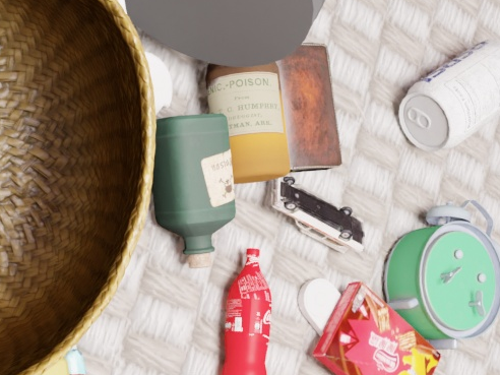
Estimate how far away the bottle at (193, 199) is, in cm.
81.7
